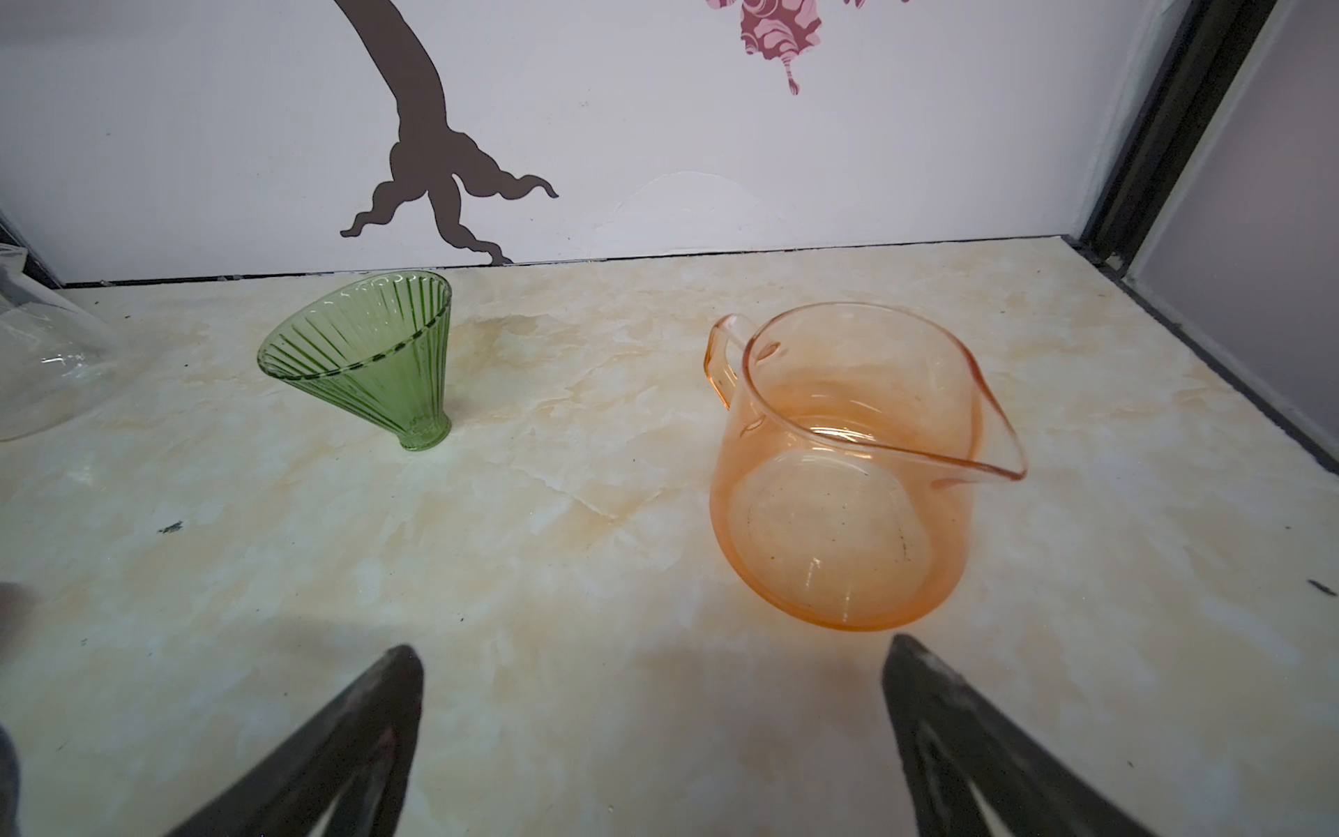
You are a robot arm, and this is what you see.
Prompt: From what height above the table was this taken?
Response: It's 19.0 cm up.

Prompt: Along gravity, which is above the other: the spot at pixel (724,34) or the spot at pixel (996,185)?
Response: It's the spot at pixel (724,34).

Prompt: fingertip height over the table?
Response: The drop is 9.1 cm.

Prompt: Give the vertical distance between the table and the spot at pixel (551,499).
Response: It's 0.0 cm up.

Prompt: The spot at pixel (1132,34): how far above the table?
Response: Its height is 11.6 cm.

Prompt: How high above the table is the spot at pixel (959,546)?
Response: It's 0.0 cm up.

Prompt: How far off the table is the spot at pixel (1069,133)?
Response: Its height is 5.7 cm.

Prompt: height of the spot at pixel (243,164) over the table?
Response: Its height is 9.7 cm.

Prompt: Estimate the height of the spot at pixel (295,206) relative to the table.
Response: It's 5.3 cm up.

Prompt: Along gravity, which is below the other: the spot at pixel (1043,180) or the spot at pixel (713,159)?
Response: The spot at pixel (1043,180) is lower.

